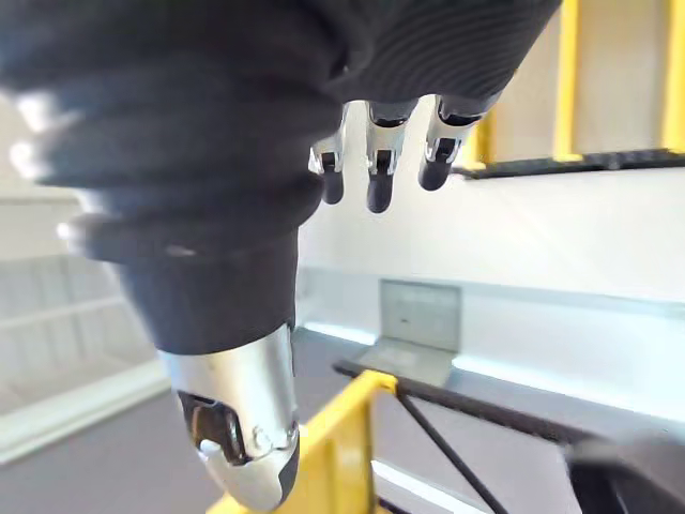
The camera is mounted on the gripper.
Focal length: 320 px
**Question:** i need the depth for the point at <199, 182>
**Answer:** That's 5.3 cm.

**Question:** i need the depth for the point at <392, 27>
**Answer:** That's 8.2 cm.

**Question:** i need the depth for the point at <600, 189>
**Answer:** That's 172.4 cm.

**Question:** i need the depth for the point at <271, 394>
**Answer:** That's 8.2 cm.

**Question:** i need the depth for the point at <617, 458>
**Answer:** That's 19.2 cm.

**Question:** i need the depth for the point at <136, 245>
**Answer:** That's 5.4 cm.

